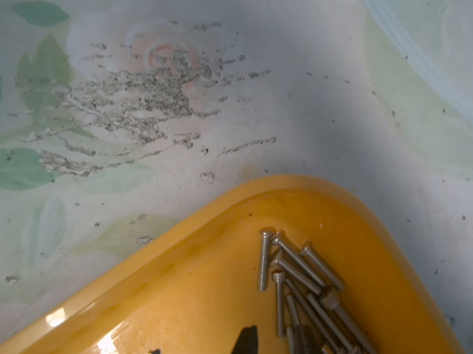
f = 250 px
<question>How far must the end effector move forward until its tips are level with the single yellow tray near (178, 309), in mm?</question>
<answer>It's 37 millimetres.</answer>
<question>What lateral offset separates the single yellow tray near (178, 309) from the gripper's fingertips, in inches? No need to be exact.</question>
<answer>2 inches to the left, approximately.</answer>
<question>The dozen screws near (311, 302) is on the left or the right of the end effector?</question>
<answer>Should be right.</answer>
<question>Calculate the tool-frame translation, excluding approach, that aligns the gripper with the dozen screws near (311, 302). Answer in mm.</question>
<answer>The gripper should go 25 millimetres to the right and 39 millimetres down.</answer>
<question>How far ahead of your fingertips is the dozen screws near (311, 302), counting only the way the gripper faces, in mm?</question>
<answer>50 millimetres ahead.</answer>
